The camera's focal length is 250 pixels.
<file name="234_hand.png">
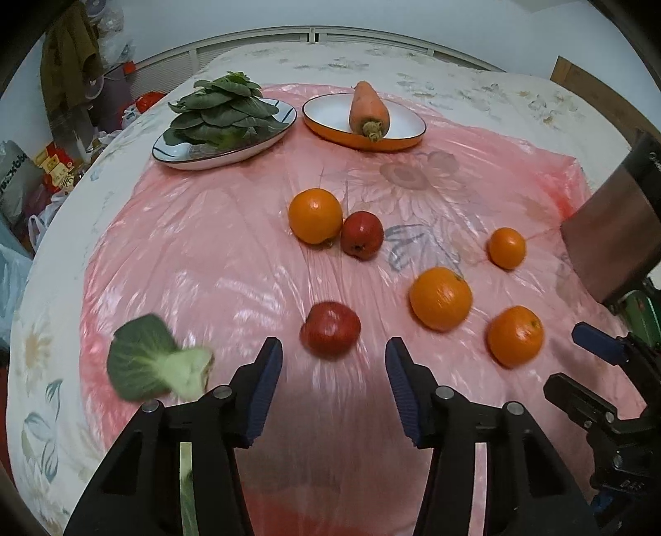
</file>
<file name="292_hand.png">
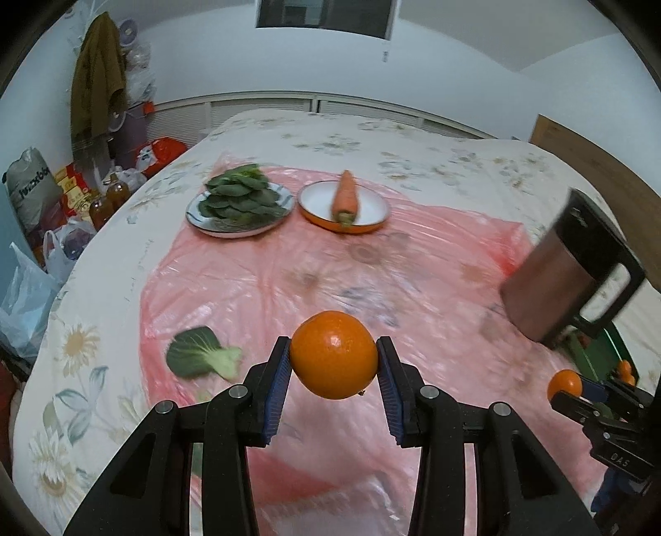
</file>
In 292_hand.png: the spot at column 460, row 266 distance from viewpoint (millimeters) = 390
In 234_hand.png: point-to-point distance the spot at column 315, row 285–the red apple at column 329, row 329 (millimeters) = 41
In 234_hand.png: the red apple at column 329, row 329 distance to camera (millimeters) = 133
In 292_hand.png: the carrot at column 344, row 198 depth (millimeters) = 407
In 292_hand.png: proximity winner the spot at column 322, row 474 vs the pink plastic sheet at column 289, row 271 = spot at column 322, row 474
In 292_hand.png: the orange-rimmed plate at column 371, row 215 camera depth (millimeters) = 449
